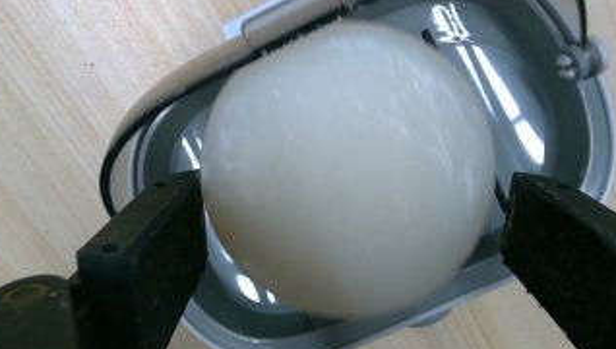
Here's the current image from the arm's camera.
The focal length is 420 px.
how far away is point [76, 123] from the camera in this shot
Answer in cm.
15.4
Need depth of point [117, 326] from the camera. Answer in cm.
6.6
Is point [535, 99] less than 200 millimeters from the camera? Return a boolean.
true
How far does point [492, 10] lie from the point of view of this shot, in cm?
12.5
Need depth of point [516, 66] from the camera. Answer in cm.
12.9
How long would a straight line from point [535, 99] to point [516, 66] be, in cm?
1.2
